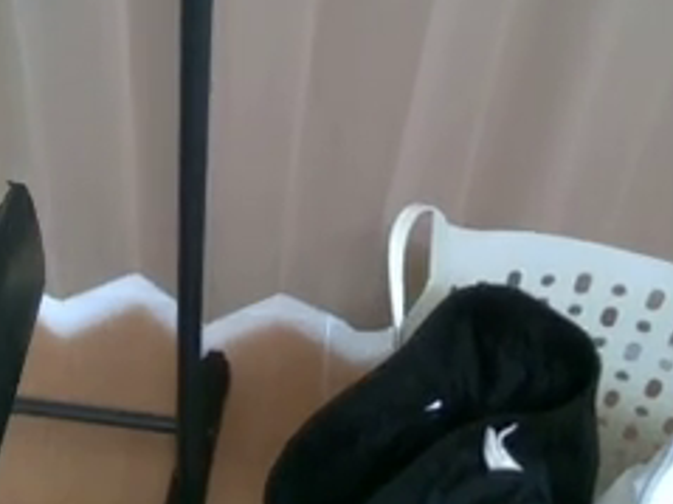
Estimate the camera's range to the spot at pixel <336, 4>. Reply in plain English.
Estimated at 998 millimetres.
I wonder if the spot at pixel <243, 235> is further away from the camera than the spot at pixel <595, 440>. Reply YES or NO.
YES
Depth reading at the spot at pixel <232, 57>? Reply in plain English.
Approximately 985 millimetres.
What is the Euclidean distance between the spot at pixel <595, 440> and the spot at pixel <243, 235>? Reply in plain English.
My estimate is 604 millimetres.
